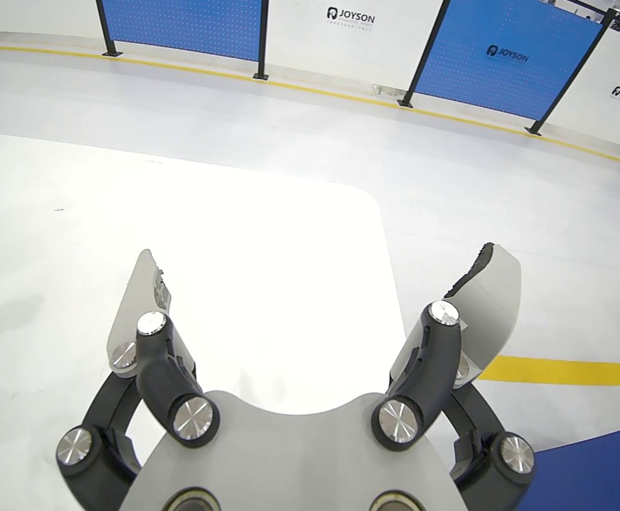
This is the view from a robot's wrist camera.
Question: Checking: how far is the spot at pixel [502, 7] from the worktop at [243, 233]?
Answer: 2.87 m

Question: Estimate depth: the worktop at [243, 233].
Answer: 0.36 m

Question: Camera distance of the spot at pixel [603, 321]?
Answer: 1.33 m

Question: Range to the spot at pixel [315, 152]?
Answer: 1.75 m

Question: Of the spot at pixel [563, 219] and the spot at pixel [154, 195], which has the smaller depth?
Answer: the spot at pixel [154, 195]

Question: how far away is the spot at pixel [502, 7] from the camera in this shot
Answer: 1.87 m

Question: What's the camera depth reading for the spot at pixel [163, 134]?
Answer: 1.60 m

